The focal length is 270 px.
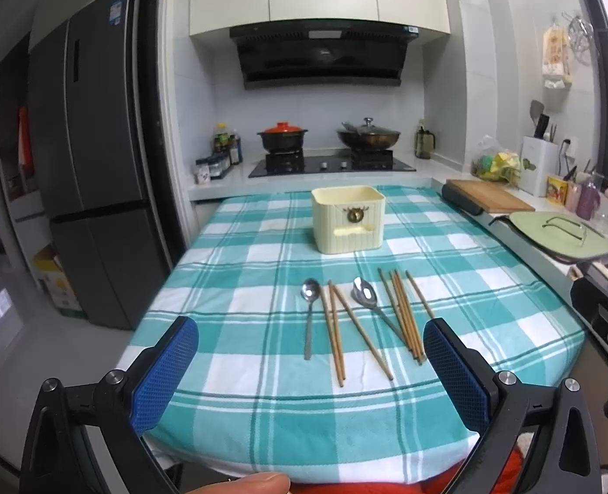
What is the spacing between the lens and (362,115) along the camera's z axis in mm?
1404

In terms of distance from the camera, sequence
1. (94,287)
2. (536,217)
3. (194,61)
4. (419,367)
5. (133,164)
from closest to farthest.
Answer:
(419,367) → (536,217) → (133,164) → (194,61) → (94,287)

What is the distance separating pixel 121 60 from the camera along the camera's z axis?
2.249 feet

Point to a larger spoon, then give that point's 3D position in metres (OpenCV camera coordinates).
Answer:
(366, 292), at (0.108, 0.080, 0.454)

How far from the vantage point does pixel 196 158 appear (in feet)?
3.631

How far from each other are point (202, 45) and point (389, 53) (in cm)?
96.9

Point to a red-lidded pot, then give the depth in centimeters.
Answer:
(283,134), 114.3 centimeters

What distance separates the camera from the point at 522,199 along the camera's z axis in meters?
0.773

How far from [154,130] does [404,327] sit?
1.020 meters

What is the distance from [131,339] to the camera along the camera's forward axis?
1.266 ft

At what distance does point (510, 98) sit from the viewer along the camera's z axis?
797 mm

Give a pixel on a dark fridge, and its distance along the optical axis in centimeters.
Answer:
(93, 151), 85.9 centimeters

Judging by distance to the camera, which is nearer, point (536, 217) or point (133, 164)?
point (536, 217)

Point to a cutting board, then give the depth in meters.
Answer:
[488, 196], 0.713 meters

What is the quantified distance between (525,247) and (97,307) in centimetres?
198.7

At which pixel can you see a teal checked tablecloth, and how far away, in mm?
(246, 294), 501 mm

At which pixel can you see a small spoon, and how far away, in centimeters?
[310,303], 47.1 centimeters

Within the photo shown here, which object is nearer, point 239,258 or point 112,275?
point 239,258

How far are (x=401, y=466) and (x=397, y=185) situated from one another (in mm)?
999

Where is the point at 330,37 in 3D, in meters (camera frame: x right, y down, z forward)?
(0.123, -1.017, 1.013)

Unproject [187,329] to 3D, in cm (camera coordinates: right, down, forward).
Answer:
(-5.0, 3.5, 10.4)

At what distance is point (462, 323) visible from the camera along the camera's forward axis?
0.384 m

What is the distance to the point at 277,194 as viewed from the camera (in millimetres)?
1037
